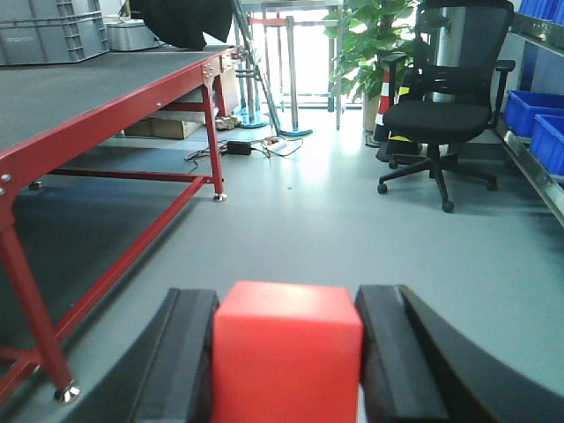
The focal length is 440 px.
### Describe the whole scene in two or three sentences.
A gripper with dark fingers holds a red-orange object at the bottom of the view, above a smooth grey-green floor. A long table with a red frame and dark top stands on the left, and a black office chair is on the right near some blue bins. In the background there are windows, a leafy green plant and some cables on the floor.

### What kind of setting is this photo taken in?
An indoor workshop or lab

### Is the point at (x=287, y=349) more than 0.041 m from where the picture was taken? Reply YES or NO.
YES.

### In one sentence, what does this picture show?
A gripper holds a red-orange object in a room with a red-framed table, a black office chair and a green plant.

